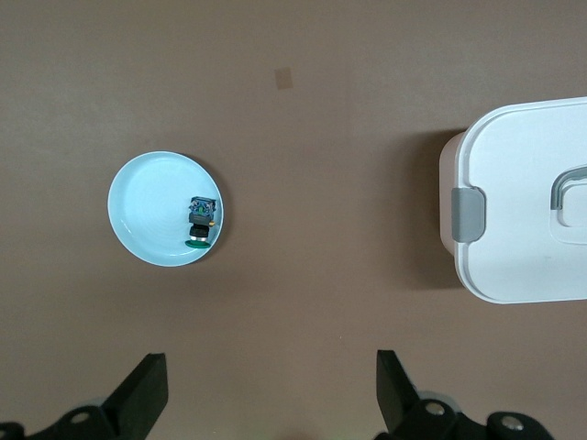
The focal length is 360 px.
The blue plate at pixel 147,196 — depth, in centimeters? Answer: The depth is 57.2 cm.
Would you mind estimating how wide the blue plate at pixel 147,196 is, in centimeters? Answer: Something like 18.7 cm.
